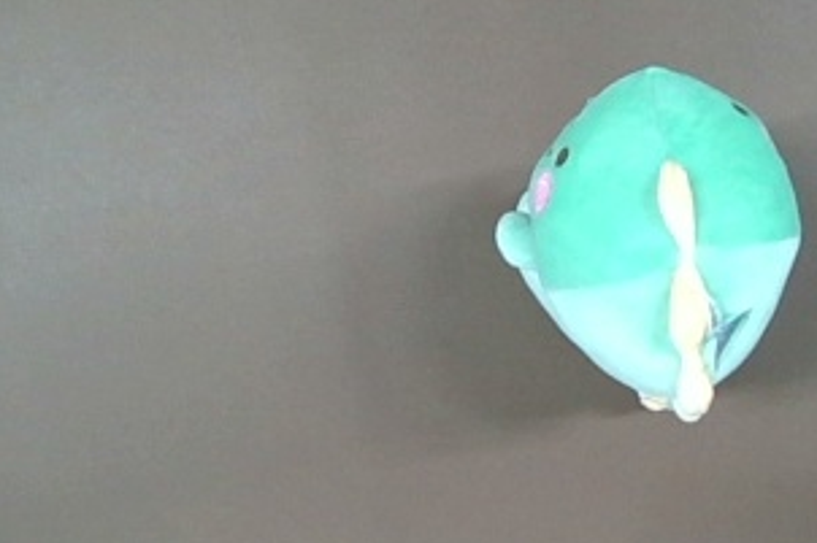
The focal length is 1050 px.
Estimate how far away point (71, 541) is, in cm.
59.3
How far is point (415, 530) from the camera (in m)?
0.577
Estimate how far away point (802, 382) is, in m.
0.552
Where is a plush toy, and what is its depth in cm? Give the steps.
Location: (653, 228)
Edge pixels: (577, 344), (754, 116)
Apparent size = √((754 − 577)² + (344 − 116)²) = 289 px
Physical size ≈ 10.9 cm
Depth = focal length × physical size ÷ apparent size = 1050 × 10.9 ÷ 289 = 39.6 cm
